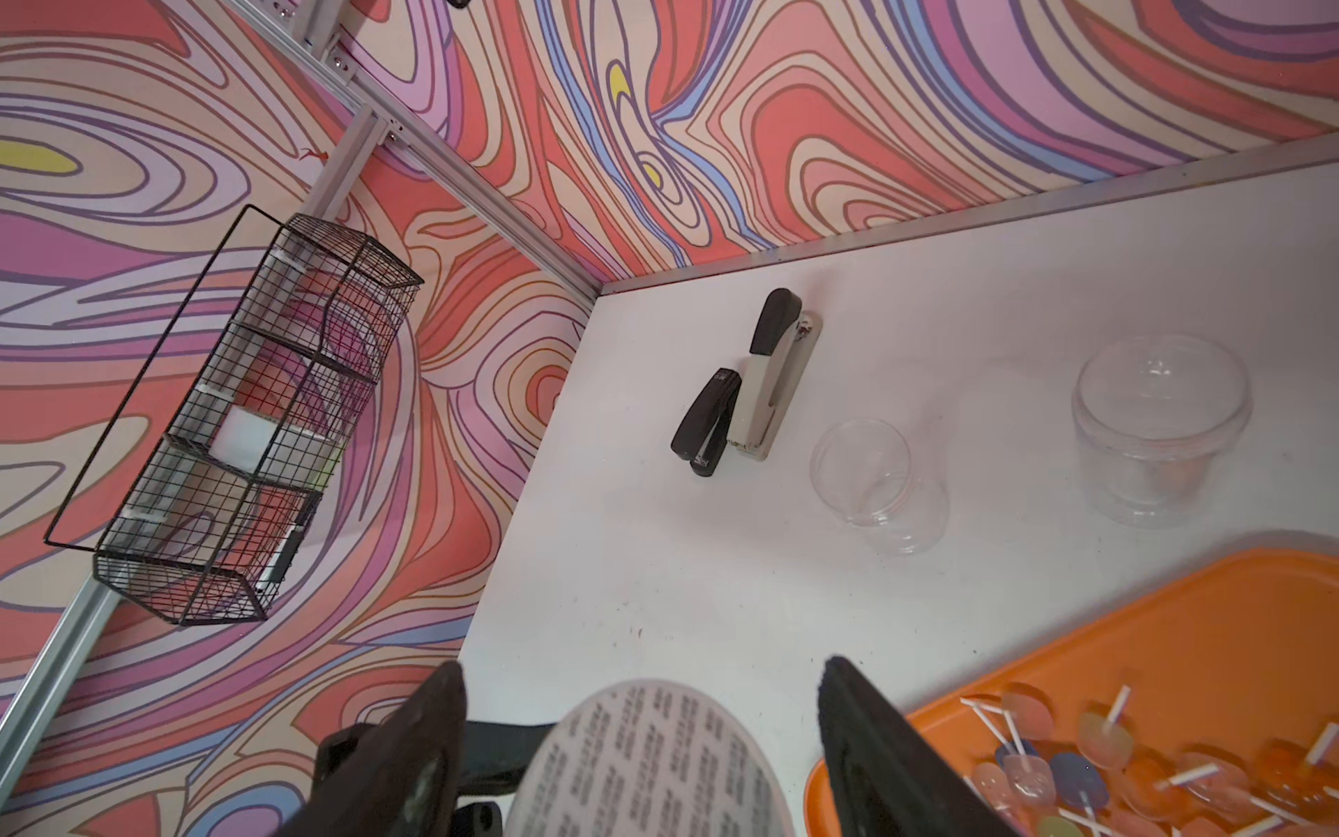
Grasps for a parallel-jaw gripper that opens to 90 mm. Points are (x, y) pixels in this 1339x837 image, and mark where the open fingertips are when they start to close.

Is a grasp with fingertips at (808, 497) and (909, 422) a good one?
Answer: Yes

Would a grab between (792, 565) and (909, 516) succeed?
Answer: No

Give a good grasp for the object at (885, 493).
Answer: [[824, 521], [923, 439]]

